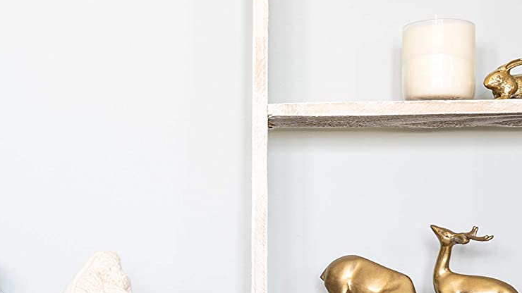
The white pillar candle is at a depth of seven feet.
